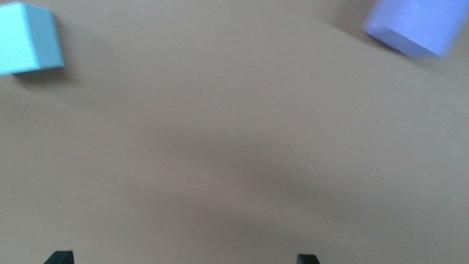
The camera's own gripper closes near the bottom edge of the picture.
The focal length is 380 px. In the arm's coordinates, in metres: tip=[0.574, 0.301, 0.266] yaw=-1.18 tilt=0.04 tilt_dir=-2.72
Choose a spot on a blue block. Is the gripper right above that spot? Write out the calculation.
Blue block: at (11, 36)
Where the gripper would land: (201, 138)
Offset right in the picture ≈ -0.173 m
Offset up in the picture ≈ 0.112 m
Picture right, in the arm's axes = (cos(yaw), sin(yaw)) = (cos(-1.18), sin(-1.18)) = (0.381, -0.925)
Picture up, in the arm's axes = (-sin(yaw), cos(yaw)) = (0.925, 0.381)
Move = offset right · picture right + offset up · picture up = -0.173 · (0.381, -0.925) + 0.112 · (0.925, 0.381) = (0.038, 0.203) m
Goal = tip + move = (0.574, 0.301) + (0.038, 0.203) = (0.612, 0.504) m
Length of the move = √(0.038² + 0.203²) = 0.207 m
Lined up (within 0.02 m)? 0.207 ≥ 0.02, so no
